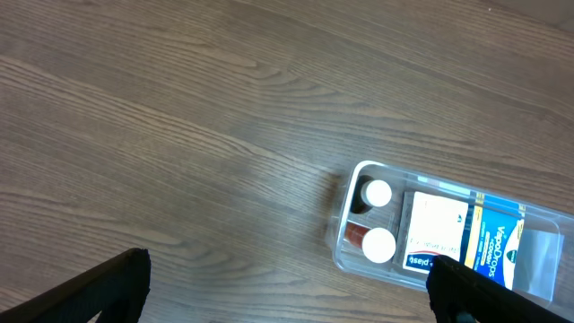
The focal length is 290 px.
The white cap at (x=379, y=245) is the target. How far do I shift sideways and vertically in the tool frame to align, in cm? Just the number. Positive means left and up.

(-9.2, -13.0)

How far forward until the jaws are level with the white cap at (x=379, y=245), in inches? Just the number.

6.0

